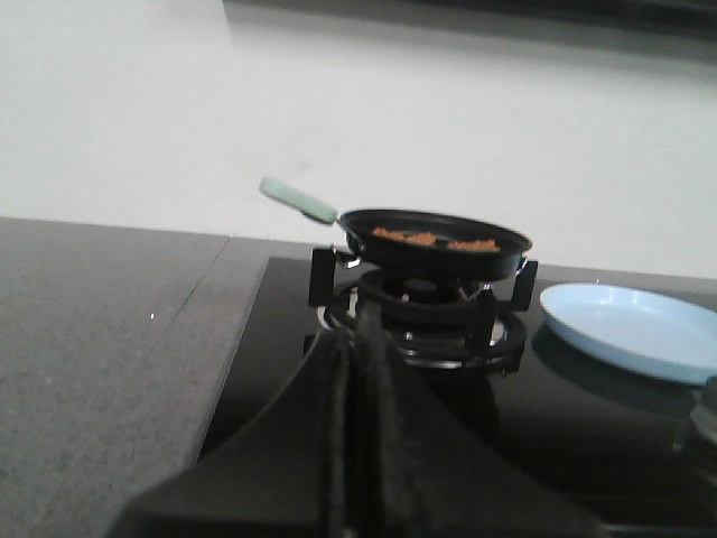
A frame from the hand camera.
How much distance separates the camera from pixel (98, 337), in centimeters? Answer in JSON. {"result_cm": 41.6}
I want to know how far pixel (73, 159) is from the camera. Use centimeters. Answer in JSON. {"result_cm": 70.5}
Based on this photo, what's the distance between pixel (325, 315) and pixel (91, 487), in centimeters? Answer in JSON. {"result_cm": 23.1}
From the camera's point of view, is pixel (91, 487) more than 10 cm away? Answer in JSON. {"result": true}
